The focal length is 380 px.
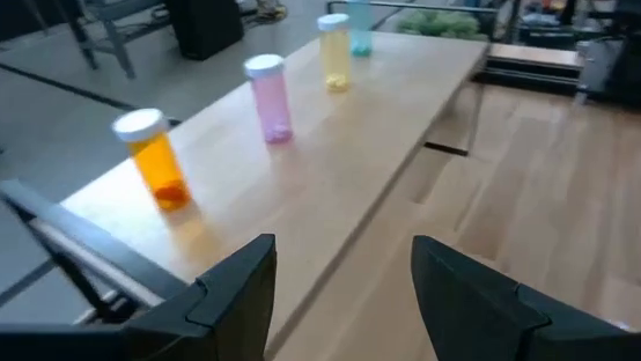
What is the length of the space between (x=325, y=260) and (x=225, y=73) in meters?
3.014

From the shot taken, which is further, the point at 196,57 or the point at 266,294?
the point at 196,57

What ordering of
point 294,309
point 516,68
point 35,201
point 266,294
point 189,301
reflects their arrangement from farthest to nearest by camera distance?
point 516,68, point 35,201, point 294,309, point 266,294, point 189,301

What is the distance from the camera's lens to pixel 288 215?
0.227m

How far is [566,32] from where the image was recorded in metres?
2.284

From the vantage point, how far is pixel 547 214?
0.401 metres

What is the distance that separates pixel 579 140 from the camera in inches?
19.48

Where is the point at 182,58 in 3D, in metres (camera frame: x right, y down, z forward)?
(-1.235, -1.089, 3.344)

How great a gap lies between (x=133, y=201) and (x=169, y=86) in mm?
2945

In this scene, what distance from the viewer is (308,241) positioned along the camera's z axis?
0.687ft

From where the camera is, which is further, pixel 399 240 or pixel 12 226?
pixel 12 226

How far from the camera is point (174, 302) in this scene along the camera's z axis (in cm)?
6.5

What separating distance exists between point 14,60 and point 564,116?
4895 mm

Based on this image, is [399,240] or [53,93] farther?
[53,93]

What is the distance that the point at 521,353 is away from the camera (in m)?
0.060

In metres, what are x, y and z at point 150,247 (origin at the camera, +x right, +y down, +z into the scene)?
(-0.099, 0.039, 0.217)

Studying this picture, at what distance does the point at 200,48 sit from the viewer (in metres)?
3.204

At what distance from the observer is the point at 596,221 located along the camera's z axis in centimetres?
38.6

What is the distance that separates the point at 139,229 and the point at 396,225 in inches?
10.54

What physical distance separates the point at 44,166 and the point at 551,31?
3.189 metres

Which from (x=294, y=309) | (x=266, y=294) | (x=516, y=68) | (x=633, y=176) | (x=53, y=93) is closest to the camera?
(x=266, y=294)

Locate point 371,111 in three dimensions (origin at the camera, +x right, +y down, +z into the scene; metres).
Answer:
(0.043, -0.057, 0.313)

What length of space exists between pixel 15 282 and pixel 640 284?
1969 millimetres
